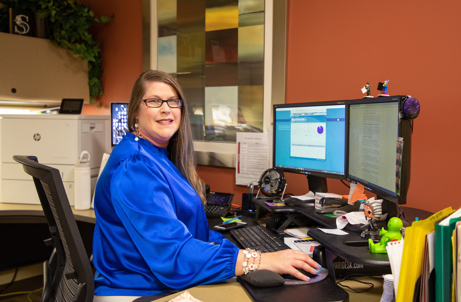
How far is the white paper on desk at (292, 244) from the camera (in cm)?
132.5
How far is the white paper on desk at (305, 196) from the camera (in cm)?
164.6
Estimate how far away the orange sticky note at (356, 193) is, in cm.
131.4
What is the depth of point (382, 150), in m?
1.146
